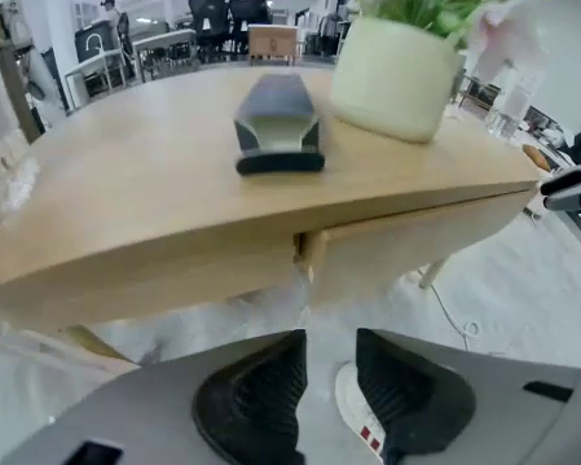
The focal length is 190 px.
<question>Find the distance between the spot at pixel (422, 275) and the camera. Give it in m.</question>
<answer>Depth: 0.537m.</answer>
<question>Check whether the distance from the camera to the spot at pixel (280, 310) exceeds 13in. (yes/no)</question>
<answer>yes</answer>
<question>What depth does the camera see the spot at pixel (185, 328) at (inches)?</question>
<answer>Depth: 18.5in.</answer>
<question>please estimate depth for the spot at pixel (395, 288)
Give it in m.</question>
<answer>0.519m from the camera.</answer>
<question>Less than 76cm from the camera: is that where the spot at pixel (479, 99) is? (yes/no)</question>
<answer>no</answer>
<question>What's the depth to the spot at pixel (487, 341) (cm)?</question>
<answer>It's roughly 36.6cm from the lens.</answer>
